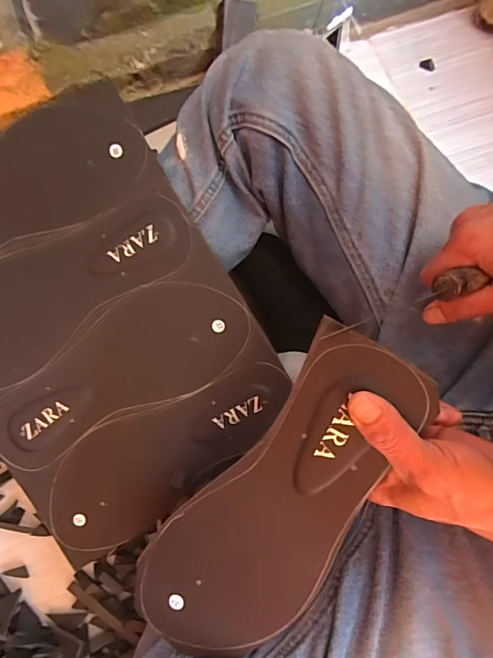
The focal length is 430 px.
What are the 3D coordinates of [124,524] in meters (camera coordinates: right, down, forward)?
(-0.111, 0.177, 0.360)

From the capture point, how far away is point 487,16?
0.659m

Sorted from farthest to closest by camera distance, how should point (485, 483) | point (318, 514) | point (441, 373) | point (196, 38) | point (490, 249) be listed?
point (196, 38) → point (441, 373) → point (490, 249) → point (318, 514) → point (485, 483)

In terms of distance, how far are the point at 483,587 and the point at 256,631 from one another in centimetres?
16.8

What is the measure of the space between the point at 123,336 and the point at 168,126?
31.9 centimetres

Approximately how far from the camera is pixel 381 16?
26.07 inches

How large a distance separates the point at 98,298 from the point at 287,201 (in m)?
0.185

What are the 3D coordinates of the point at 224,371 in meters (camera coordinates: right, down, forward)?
(-0.021, 0.040, 0.380)

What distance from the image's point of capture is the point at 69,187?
0.379 meters

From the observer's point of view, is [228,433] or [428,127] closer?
[228,433]

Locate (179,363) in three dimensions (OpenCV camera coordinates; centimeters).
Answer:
(-6.1, 3.3, 37.9)

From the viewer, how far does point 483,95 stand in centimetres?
64.1

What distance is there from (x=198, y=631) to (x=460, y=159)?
24.20 inches

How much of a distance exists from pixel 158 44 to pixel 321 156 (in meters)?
0.328

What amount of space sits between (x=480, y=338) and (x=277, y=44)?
281 mm

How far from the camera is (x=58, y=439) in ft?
1.186

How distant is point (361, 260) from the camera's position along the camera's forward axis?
0.382 meters

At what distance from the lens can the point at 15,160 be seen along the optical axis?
37.1cm

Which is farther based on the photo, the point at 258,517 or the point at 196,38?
the point at 196,38

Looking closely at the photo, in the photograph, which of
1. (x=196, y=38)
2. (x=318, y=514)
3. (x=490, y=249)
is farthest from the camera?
(x=196, y=38)

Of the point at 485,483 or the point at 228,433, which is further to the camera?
the point at 228,433

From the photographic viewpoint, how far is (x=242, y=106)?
0.368 metres

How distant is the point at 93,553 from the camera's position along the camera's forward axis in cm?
35.6
